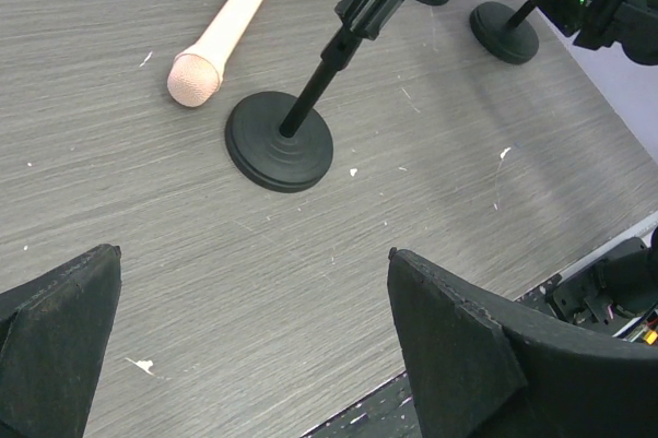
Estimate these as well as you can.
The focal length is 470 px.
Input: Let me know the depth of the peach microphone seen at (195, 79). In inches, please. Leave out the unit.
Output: 17.1
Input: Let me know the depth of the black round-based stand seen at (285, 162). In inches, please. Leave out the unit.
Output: 17.8
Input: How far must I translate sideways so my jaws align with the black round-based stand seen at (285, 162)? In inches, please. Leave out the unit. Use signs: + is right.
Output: +1.0
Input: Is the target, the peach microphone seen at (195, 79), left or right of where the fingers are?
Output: left
